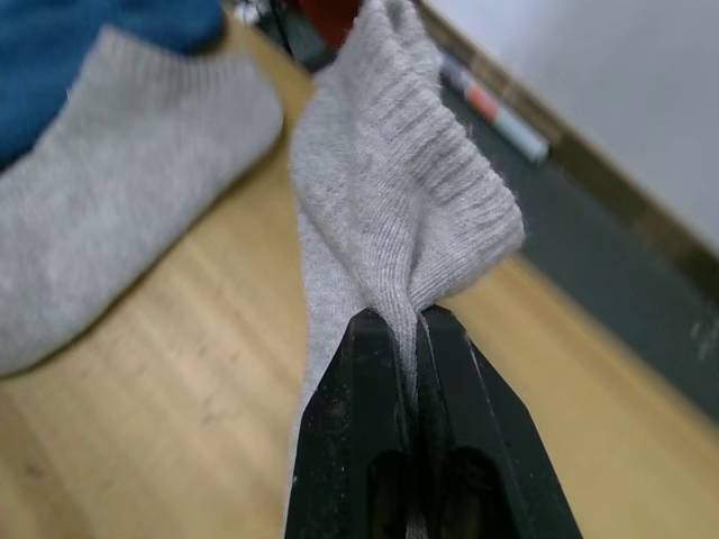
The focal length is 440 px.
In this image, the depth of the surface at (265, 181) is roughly 196 millimetres.
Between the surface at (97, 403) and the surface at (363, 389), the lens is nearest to the surface at (363, 389).
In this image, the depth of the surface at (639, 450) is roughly 166 millimetres.
